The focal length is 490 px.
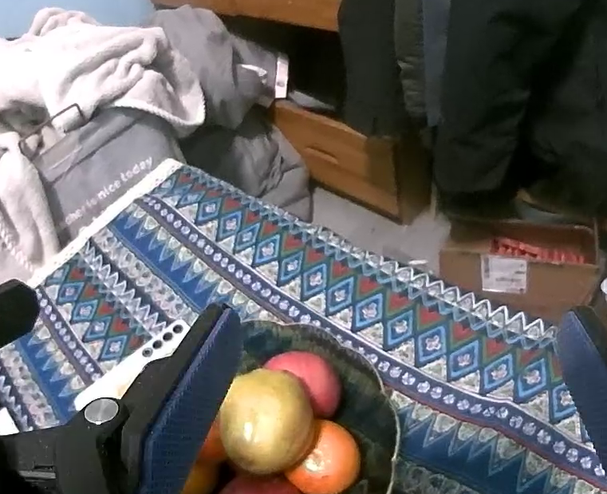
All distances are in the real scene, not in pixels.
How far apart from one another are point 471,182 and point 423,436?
14.29 inches

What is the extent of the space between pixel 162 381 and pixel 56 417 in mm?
472

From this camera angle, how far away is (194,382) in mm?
96

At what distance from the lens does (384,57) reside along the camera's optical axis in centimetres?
64.1

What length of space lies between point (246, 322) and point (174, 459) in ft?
1.379

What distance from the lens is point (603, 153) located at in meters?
0.538

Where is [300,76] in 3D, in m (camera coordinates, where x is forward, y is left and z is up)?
(1.079, 0.015, 0.386)

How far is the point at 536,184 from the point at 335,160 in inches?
16.43

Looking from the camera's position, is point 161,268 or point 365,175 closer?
point 161,268

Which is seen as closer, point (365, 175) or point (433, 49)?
point (433, 49)

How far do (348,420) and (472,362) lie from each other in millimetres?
123

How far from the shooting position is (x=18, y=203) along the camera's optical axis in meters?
0.567

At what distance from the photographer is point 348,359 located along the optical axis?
0.415 meters

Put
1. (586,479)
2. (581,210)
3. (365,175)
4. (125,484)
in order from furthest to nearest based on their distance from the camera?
(365,175) > (581,210) > (586,479) > (125,484)

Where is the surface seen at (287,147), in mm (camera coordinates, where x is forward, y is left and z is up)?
(1085, 38, 220)

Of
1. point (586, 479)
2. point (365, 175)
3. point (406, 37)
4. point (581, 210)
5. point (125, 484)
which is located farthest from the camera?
point (365, 175)

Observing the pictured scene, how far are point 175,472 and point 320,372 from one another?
320 millimetres

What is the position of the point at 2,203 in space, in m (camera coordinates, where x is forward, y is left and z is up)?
(0.557, 0.398, 0.042)

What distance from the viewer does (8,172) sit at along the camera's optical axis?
1.830 feet

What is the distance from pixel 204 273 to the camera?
576mm

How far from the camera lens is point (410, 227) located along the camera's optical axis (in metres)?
1.035

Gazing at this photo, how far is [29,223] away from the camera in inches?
23.02

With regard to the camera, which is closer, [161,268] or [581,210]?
[161,268]
